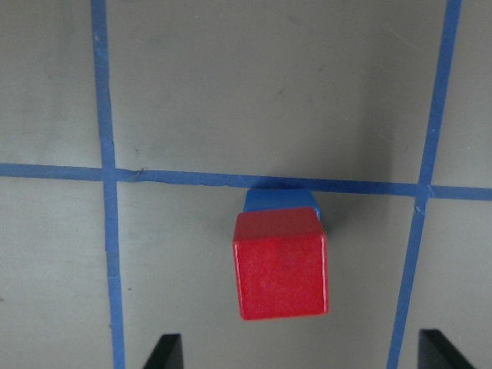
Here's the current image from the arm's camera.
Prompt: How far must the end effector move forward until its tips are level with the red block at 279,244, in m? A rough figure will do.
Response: I'd say 0.03 metres.

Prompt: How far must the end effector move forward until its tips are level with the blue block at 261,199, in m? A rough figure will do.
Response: I'd say 0.11 metres.

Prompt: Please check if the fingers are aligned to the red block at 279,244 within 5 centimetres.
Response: yes

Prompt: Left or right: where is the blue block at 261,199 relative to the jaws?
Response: left

